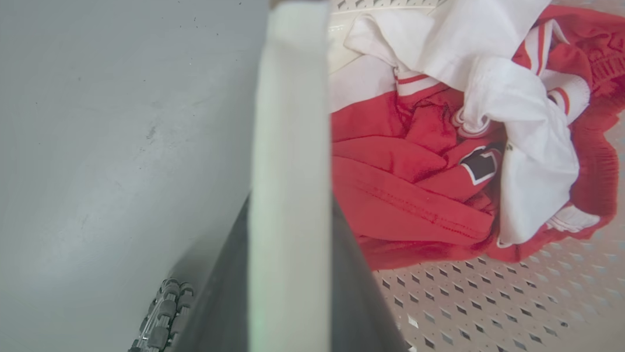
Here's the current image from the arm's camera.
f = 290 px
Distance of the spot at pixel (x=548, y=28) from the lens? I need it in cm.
20.8

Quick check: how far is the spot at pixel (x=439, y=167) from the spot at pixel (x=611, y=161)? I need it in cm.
13.7

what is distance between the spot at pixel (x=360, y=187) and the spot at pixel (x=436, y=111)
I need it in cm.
8.5

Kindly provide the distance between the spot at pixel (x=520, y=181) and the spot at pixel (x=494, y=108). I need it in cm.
5.7

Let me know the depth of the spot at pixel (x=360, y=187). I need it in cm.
20.8

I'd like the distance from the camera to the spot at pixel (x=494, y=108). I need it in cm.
19.3

